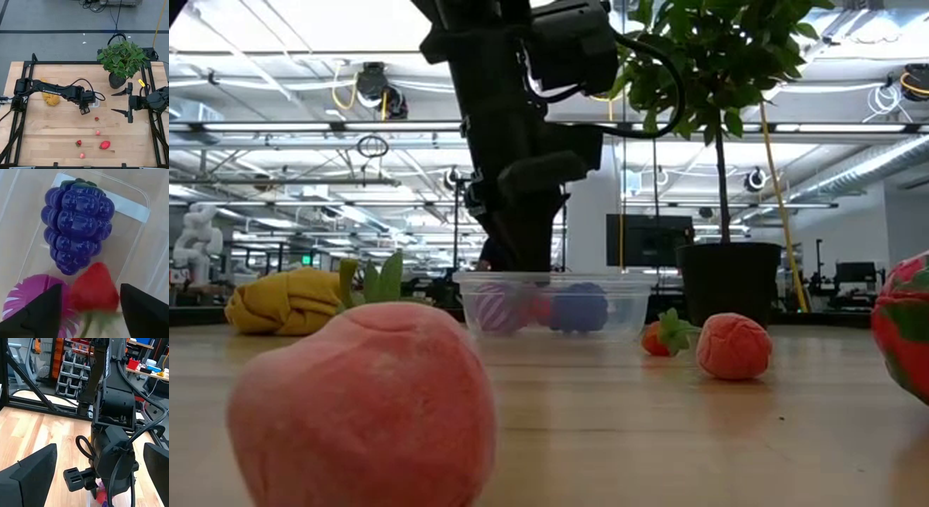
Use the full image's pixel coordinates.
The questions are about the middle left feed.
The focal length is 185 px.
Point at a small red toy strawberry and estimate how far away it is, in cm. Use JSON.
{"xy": [93, 291], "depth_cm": 11.6}
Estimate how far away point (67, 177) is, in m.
0.153
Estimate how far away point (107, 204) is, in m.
0.113
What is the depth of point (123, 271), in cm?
15.0
